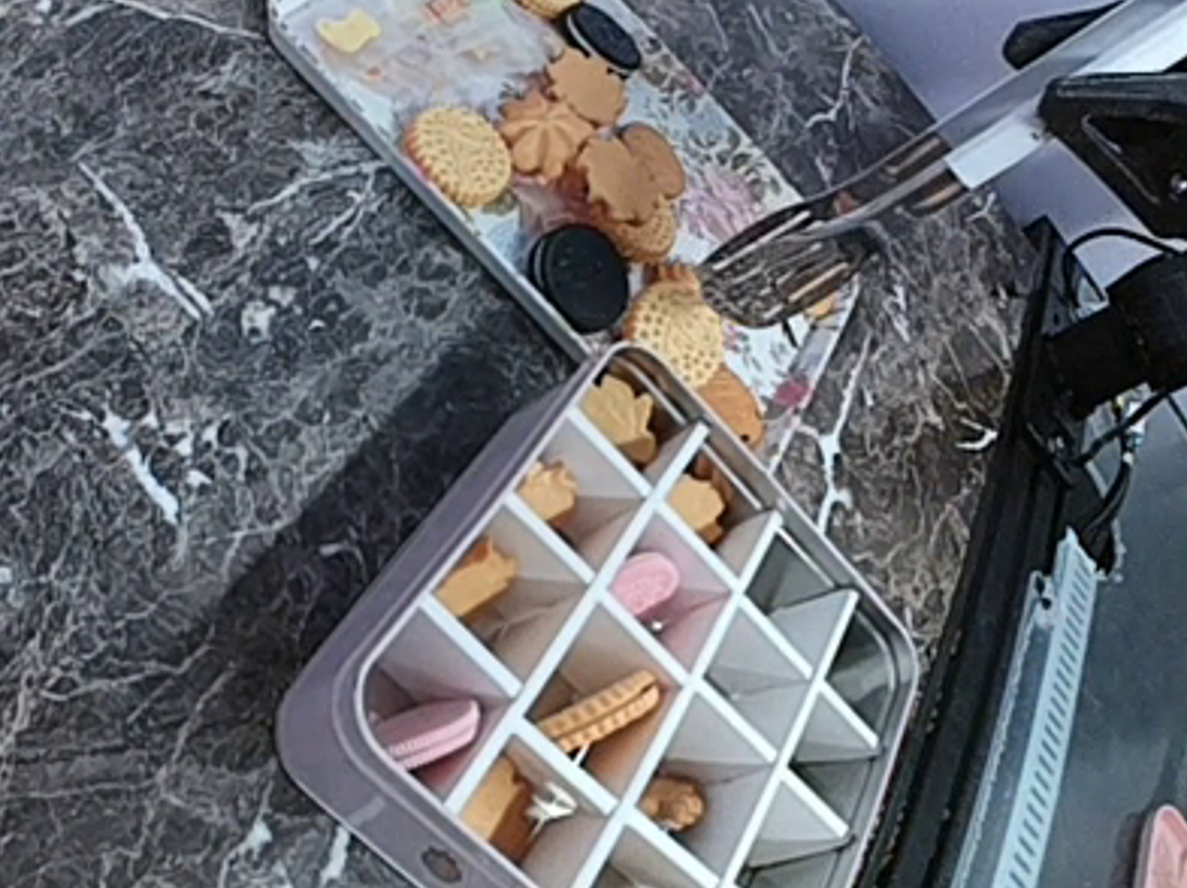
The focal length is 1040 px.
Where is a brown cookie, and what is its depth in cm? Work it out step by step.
Pixel: (581, 77)
Endpoints: (554, 64), (622, 108)
Size in pixels = √((622 - 554)² + (108 - 64)²) = 81 px
Actual size ≈ 3.9 cm
Distance from the camera = focal length × actual size / size in pixels = 1040 × 3.9 / 81 = 50.1 cm
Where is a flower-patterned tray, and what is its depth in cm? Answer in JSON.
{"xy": [738, 182], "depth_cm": 53.9}
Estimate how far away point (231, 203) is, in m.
0.35
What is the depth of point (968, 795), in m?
0.46
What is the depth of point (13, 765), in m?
0.24
